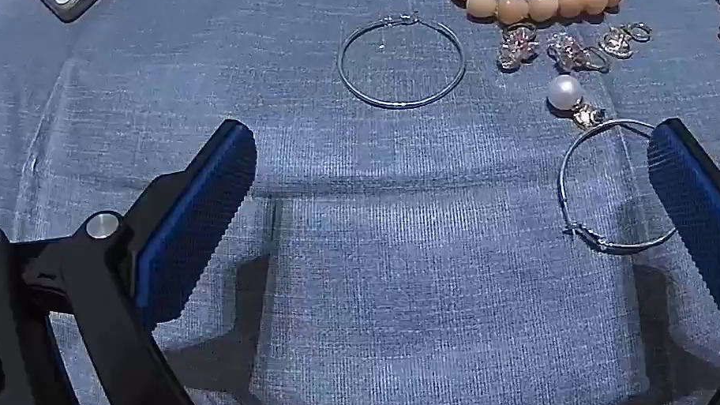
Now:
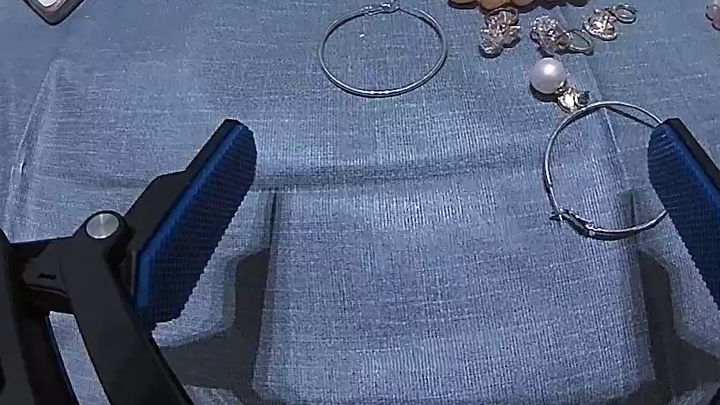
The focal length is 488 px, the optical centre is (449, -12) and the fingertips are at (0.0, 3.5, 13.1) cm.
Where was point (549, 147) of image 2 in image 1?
[564, 163]
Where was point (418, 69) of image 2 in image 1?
[437, 82]
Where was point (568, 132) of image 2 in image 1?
[582, 148]
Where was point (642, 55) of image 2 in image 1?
[655, 74]
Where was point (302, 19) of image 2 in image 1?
[321, 27]
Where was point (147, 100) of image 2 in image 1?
[162, 103]
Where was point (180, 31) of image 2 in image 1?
[196, 35]
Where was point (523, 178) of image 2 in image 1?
[538, 192]
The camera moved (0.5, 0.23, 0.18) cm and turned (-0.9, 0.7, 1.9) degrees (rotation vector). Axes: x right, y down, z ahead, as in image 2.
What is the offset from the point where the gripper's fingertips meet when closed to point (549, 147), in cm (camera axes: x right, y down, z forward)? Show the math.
Match in image 1: (564, 163)
Lens distortion: too large to triangulate
Depth by eye ≈ 14.3 cm
Right of the camera ≈ 3.1 cm
Down from the camera ≈ 4.9 cm
From the fingertips = (right, down, depth) - fingertips = (3.1, 4.9, 14.3) - (0.0, 3.5, 13.1) = (3.1, 1.4, 1.2) cm
Would the fingertips close on that exact spot? maybe
